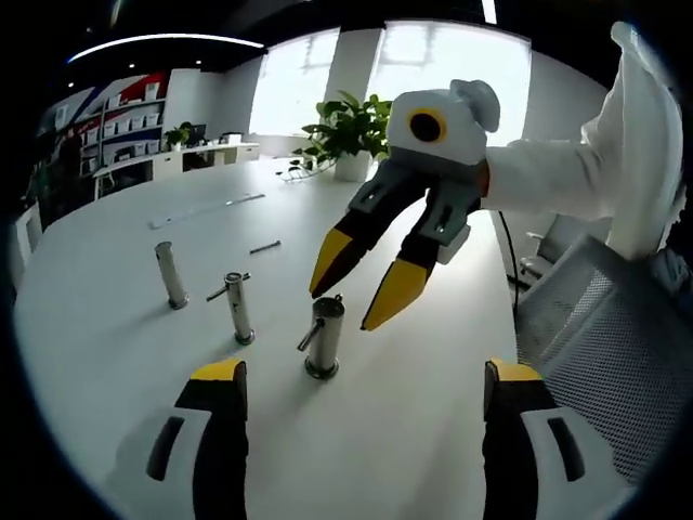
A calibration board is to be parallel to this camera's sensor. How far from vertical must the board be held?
30°
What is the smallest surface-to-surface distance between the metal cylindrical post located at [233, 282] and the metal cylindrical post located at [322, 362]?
5.2 centimeters
